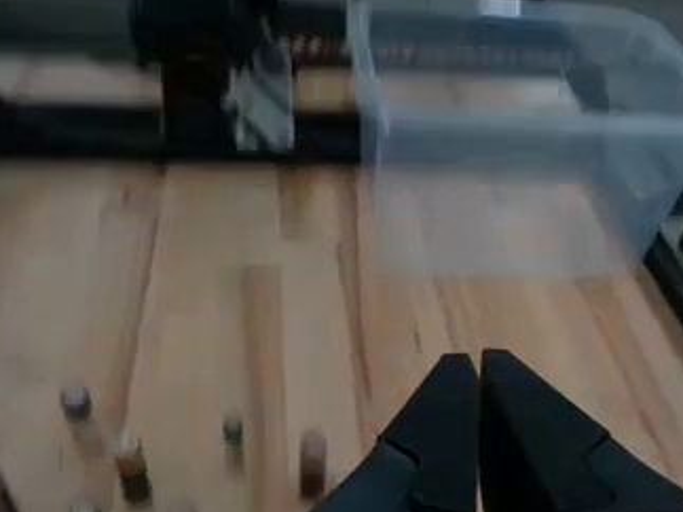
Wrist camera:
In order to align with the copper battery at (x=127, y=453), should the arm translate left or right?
left
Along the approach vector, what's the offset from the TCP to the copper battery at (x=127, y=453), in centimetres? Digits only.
17.5
